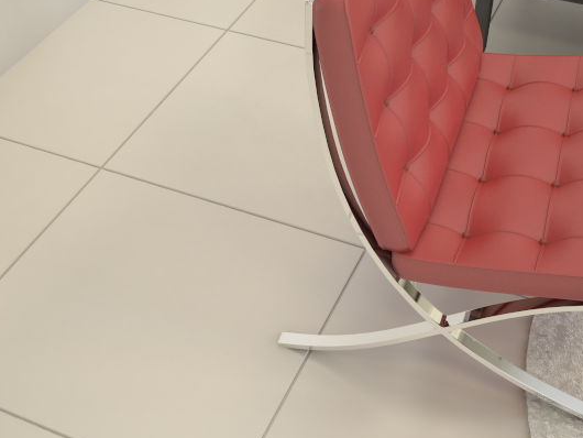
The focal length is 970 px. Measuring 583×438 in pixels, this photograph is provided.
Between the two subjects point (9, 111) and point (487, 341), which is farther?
point (9, 111)

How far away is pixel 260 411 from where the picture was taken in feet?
6.13

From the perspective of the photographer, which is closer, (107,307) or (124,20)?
(107,307)

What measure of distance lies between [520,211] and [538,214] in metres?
0.03

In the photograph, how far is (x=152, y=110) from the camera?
2.58 m

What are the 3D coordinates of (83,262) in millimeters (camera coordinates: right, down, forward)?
(-464, 97, 2157)

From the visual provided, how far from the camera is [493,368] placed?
71.6 inches

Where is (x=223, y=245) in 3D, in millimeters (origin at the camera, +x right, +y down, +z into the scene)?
(-153, 60, 2199)

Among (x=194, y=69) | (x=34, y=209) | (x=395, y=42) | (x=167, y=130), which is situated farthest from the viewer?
(x=194, y=69)

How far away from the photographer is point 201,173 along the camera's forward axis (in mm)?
2383

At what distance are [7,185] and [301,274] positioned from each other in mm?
775

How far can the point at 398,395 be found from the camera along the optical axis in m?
1.90

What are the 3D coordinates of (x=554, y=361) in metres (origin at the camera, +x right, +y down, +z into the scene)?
(0.52, 0.28, 1.95)

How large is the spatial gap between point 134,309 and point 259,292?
27 cm

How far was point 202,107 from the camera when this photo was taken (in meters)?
2.59

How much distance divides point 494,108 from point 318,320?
0.57m

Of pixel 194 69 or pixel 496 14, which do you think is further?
pixel 496 14

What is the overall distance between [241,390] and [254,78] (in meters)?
1.06

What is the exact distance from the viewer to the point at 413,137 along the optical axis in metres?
1.69

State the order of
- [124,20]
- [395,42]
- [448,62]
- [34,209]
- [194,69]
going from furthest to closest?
[124,20], [194,69], [34,209], [448,62], [395,42]

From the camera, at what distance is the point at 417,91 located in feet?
5.62

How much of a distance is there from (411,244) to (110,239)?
2.64 feet

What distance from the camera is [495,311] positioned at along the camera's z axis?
174 centimetres
